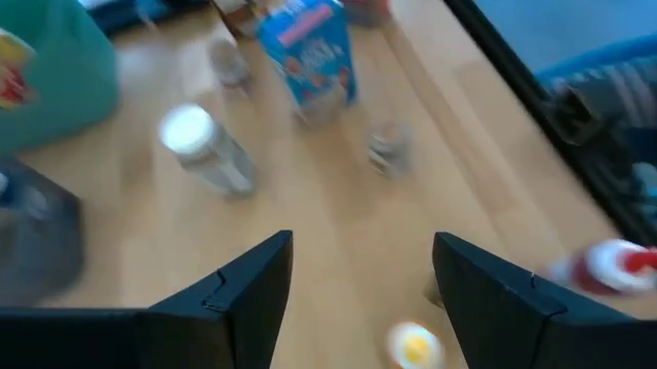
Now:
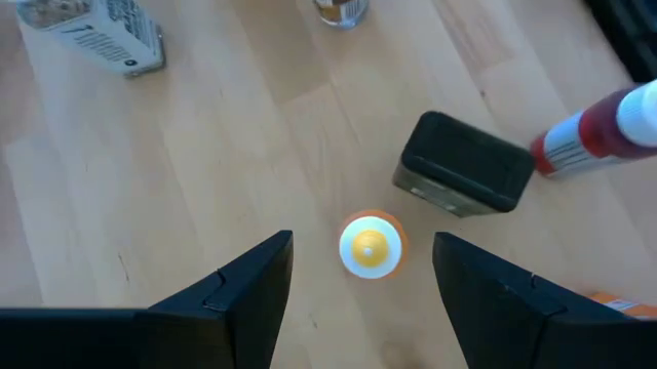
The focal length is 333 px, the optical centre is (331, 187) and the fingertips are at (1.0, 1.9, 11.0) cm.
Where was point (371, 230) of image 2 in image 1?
[417, 335]
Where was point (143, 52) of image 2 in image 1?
[241, 182]
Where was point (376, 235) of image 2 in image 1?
[420, 340]
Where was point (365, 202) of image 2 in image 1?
[404, 313]
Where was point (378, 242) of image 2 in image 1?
[423, 345]
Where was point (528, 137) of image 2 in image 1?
[534, 266]
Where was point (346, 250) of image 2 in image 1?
[398, 352]
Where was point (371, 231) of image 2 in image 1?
[416, 337]
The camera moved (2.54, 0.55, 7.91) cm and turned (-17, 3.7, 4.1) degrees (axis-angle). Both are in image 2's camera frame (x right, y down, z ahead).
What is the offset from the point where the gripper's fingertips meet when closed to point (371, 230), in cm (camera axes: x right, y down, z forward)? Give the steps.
In image 1: (417, 335)
Lens distortion: small
With the camera's turn undone = (417, 335) rotated by (17, -3.7, -4.1) degrees = (395, 221)
Parallax in x = 395 - 371 = 24 px
Pixels from centre = 395 - 331 = 64 px
Depth = (focal length * move right - pixels from centre * move ahead) / parallax = (333 * 2.54 - 64 * 7.91) / 24 = (845.82 - 506.24) / 24 = 339.58 / 24 = 14.1 cm
Right of the camera = (x - centre x) * depth / focal length = (371 - 331) * 14.1 / 333 = 1.7 cm
Down from the camera = (y - centre y) * depth / focal length = (230 - 187) * 14.1 / 333 = 1.8 cm
Offset = (right, down, depth) - fingertips = (1.7, 1.8, 14.1) - (1.0, 1.9, 11.0) = (0.7, -0.1, 3.1) cm
Between the fingers? no
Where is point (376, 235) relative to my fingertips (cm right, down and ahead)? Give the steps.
In image 1: (420, 340)
Lens distortion: small, but there's too little parallax to triangulate reliably
Estimated depth ~ 14.1 cm
Right of the camera = (x - centre x) * depth / focal length = (376 - 331) * 14.1 / 333 = 1.9 cm
Down from the camera = (y - centre y) * depth / focal length = (235 - 187) * 14.1 / 333 = 2.0 cm
Offset = (right, down, depth) - fingertips = (1.9, 2.0, 14.1) - (1.0, 1.9, 11.0) = (0.9, 0.1, 3.1) cm
Between the fingers? no
